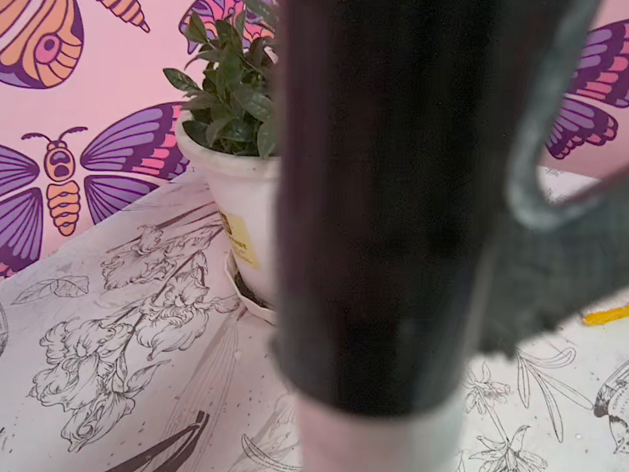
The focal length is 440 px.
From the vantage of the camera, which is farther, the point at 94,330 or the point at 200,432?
the point at 94,330

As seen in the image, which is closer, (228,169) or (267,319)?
(228,169)

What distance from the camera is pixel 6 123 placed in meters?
0.45

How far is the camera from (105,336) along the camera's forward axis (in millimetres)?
389

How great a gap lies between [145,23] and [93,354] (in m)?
0.35

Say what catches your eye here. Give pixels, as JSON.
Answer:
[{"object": "black cap", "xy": [374, 172]}]

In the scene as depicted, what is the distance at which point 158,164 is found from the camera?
1.931ft

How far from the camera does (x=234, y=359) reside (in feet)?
1.16

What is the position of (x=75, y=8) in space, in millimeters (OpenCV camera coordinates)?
(-228, -204, 481)

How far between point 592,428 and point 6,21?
571 millimetres

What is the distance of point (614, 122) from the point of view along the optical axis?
0.51m

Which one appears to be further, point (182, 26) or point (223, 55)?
point (182, 26)

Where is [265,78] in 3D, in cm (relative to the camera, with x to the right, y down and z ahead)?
(-2.9, -9.3, 29.7)

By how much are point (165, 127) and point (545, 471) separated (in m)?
0.54

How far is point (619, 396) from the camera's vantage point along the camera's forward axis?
282 millimetres

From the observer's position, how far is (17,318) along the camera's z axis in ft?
1.37

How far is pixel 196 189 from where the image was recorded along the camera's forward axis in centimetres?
57.0

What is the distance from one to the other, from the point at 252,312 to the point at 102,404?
0.13m
